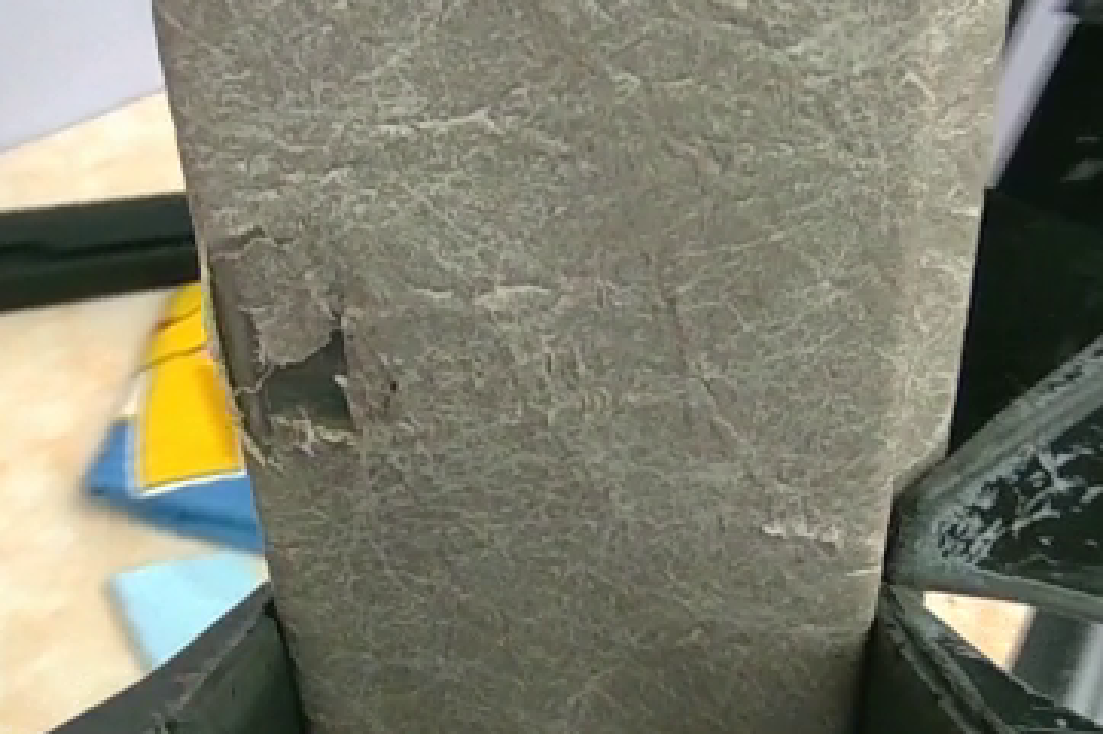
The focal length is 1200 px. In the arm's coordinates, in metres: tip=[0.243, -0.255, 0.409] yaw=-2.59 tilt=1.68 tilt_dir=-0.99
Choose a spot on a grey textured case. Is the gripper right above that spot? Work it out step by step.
Grey textured case: pixel (583, 159)
Where the gripper would land: (590, 618)
Offset right in the image ~ -0.017 m
Offset up in the image ~ -0.005 m, after correcting for the viewing angle (in raw pixels, the point is above the landing spot)
Image right, in the arm's axes = (cos(yaw), sin(yaw)) = (cos(-2.59), sin(-2.59)) = (-0.852, -0.524)
Image up, in the arm's axes = (-sin(yaw), cos(yaw)) = (0.524, -0.852)
Move = offset right * image right + offset up * image up = -0.017 * (-0.852, -0.524) + (-0.005) * (0.524, -0.852) = (0.012, 0.013) m
Target = tip + move = (0.243, -0.255) + (0.012, 0.013) = (0.255, -0.242) m
Length of the move = sqrt(0.012**2 + 0.013**2) = 0.018 m
Lined up (within 0.02 m)? 0.018 < 0.02, so yes
